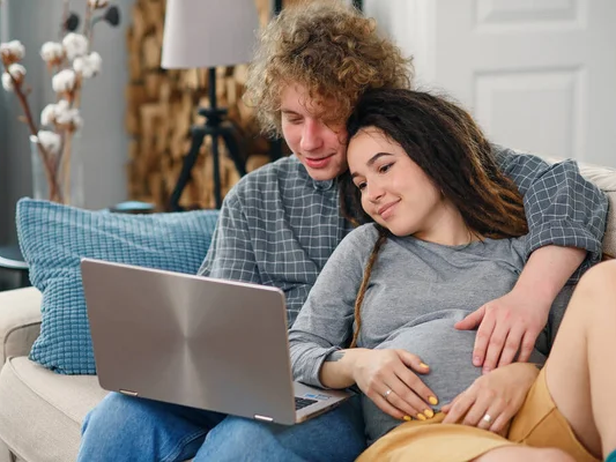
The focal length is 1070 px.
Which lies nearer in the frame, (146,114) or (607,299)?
(607,299)

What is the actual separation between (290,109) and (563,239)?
20.2 inches

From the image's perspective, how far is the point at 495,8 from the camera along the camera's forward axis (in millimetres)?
2999

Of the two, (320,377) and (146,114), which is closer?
(320,377)

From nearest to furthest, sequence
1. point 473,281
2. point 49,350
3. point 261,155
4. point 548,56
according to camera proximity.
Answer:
point 473,281 < point 49,350 < point 548,56 < point 261,155

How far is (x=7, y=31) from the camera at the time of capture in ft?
11.3

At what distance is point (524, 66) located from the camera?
3031 millimetres

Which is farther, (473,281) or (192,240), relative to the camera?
(192,240)

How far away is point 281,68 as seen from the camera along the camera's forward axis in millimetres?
1812

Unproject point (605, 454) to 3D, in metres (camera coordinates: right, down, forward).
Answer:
(0.35, 0.27, 1.27)

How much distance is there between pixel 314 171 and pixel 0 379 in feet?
2.48

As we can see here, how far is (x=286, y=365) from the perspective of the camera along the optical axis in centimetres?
134

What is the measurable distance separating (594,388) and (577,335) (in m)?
0.08

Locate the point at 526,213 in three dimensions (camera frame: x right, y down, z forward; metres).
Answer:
(0.35, -0.03, 1.71)

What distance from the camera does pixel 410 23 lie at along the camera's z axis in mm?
3080

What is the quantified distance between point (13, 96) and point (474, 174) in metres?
2.18

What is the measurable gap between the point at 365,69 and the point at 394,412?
0.62m

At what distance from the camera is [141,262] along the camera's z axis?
6.98 ft

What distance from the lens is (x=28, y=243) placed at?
216 cm

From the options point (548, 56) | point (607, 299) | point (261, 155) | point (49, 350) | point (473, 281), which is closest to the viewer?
point (607, 299)

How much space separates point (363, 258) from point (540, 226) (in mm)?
279

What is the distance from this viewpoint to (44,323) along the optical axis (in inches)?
78.9

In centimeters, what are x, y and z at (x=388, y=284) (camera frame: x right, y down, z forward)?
(13, 8, 166)
